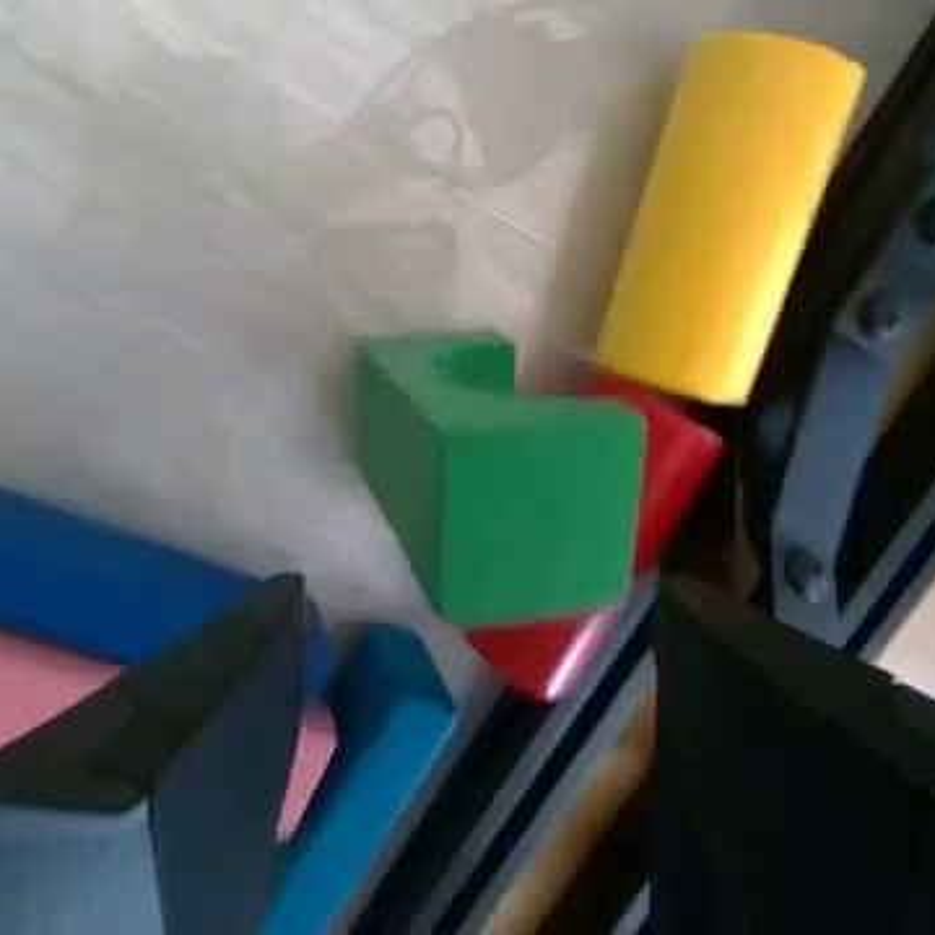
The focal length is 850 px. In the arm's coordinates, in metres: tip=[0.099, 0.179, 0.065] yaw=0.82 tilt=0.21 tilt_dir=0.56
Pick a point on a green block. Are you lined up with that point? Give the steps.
Green block: pixel (499, 468)
Going straight down, the gripper lands at: (451, 535)
Offset right in the picture ≈ 0.008 m
Offset up in the picture ≈ 0.010 m
Picture right, in the arm's axes = (cos(yaw), sin(yaw)) = (cos(0.82), sin(0.82)) = (0.682, 0.731)
Picture up, in the arm's axes = (-sin(yaw), cos(yaw)) = (-0.731, 0.682)
Move = offset right × picture right + offset up × picture up = 0.008 × (0.682, 0.731) + 0.010 × (-0.731, 0.682) = (-0.002, 0.013) m
Goal = tip + move = (0.099, 0.179) + (-0.002, 0.013) = (0.097, 0.192) m
Length of the move = √((-0.002)² + 0.013²) = 0.013 m
Lined up (within 0.02 m)? 0.013 < 0.02, so yes
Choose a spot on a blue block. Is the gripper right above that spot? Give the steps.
Blue block: pixel (61, 580)
Going straight down, the gripper lands at: (451, 535)
Offset right in the picture ≈ -0.062 m
Offset up in the picture ≈ -0.016 m
Picture right, in the arm's axes = (cos(yaw), sin(yaw)) = (cos(0.82), sin(0.82)) = (0.682, 0.731)
Picture up, in the arm's axes = (-sin(yaw), cos(yaw)) = (-0.731, 0.682)
Move = offset right × picture right + offset up × picture up = -0.062 × (0.682, 0.731) + (-0.016) × (-0.731, 0.682) = (-0.031, -0.056) m
Goal = tip + move = (0.099, 0.179) + (-0.031, -0.056) = (0.068, 0.123) m
Length of the move = √((-0.031)² + (-0.056)²) = 0.064 m
Lined up (within 0.02 m)? 0.064 ≥ 0.02, so no
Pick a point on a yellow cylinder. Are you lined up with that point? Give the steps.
Yellow cylinder: pixel (764, 89)
Going straight down, the gripper lands at: (451, 535)
Offset right in the picture ≈ 0.066 m
Offset up in the picture ≈ 0.063 m
Picture right, in the arm's axes = (cos(yaw), sin(yaw)) = (cos(0.82), sin(0.82)) = (0.682, 0.731)
Picture up, in the arm's axes = (-sin(yaw), cos(yaw)) = (-0.731, 0.682)
Move = offset right × picture right + offset up × picture up = 0.066 × (0.682, 0.731) + 0.063 × (-0.731, 0.682) = (-0.001, 0.091) m
Goal = tip + move = (0.099, 0.179) + (-0.001, 0.091) = (0.098, 0.270) m
Length of the move = √((-0.001)² + 0.091²) = 0.091 m
Lined up (within 0.02 m)? 0.091 ≥ 0.02, so no
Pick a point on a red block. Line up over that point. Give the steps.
Red block: pixel (541, 653)
Going straight down, the gripper lands at: (451, 535)
Offset right in the picture ≈ 0.026 m
Offset up in the picture ≈ -0.041 m
Picture right, in the arm's axes = (cos(yaw), sin(yaw)) = (cos(0.82), sin(0.82)) = (0.682, 0.731)
Picture up, in the arm's axes = (-sin(yaw), cos(yaw)) = (-0.731, 0.682)
Move = offset right × picture right + offset up × picture up = 0.026 × (0.682, 0.731) + (-0.041) × (-0.731, 0.682) = (0.048, -0.009) m
Goal = tip + move = (0.099, 0.179) + (0.048, -0.009) = (0.147, 0.170) m
Length of the move = √(0.048² + (-0.009)²) = 0.049 m
Lined up already (within 0.02 m)? 0.049 ≥ 0.02, so no
